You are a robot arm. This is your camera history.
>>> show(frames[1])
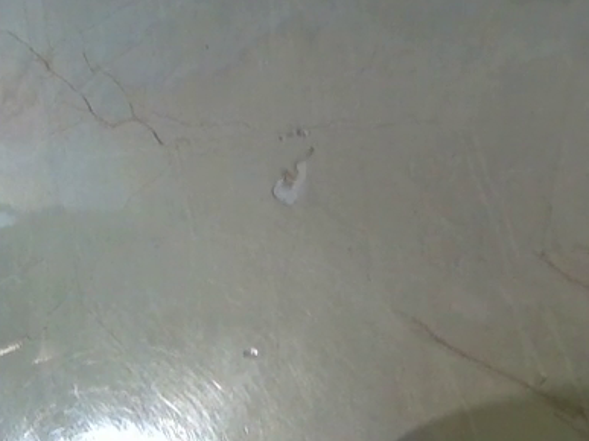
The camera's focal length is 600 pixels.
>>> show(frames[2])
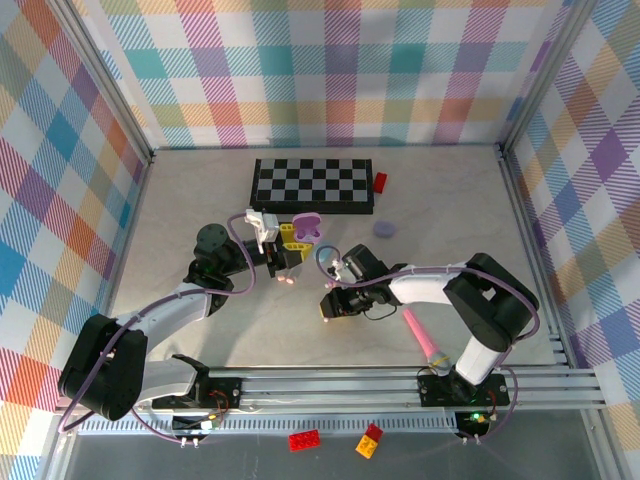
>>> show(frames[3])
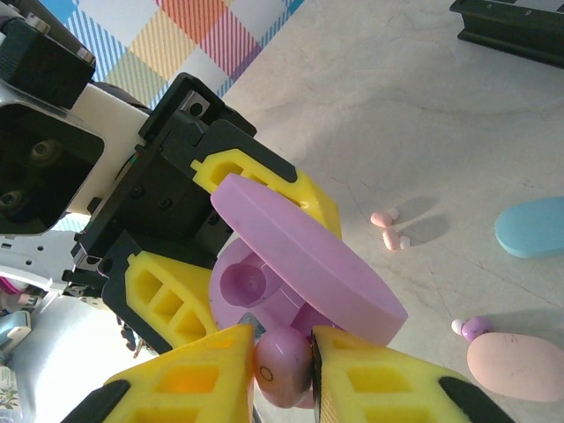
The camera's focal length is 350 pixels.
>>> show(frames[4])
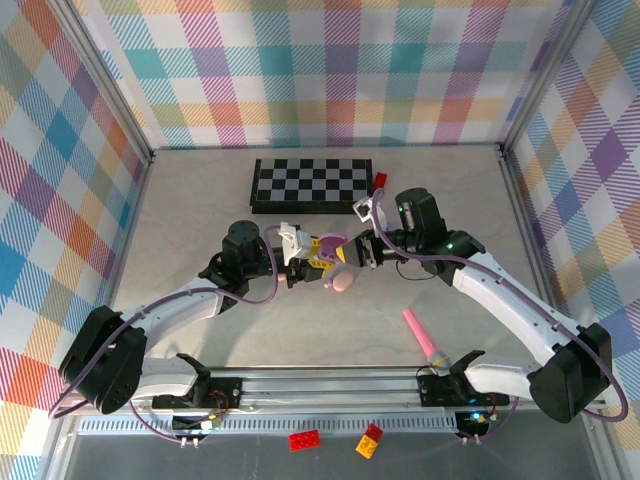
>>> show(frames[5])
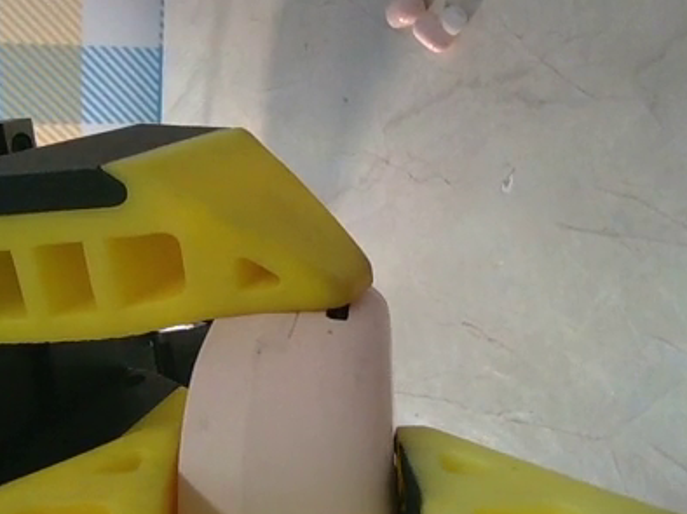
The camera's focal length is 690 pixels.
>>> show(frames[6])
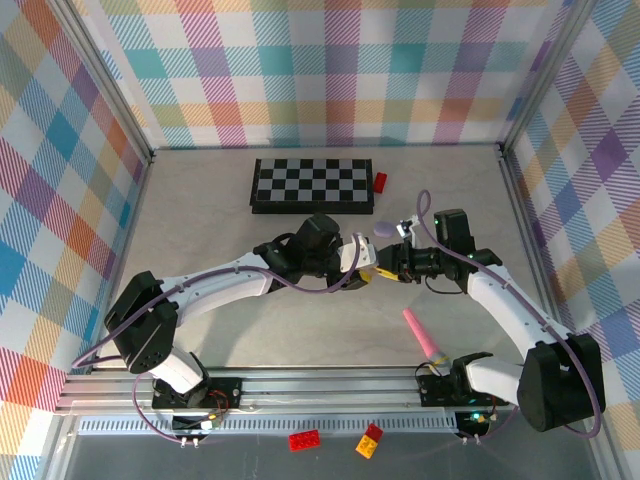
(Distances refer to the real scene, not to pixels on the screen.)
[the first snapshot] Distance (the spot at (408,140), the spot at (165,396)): 8.7 cm
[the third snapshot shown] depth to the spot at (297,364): 8.2 cm
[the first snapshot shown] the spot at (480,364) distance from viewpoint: 8.0 cm
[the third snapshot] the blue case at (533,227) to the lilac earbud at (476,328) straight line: 8.7 cm
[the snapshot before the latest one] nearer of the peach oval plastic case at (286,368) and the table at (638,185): The peach oval plastic case
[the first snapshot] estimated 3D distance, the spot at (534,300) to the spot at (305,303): 4.1 cm
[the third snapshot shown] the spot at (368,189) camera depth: 38.3 cm
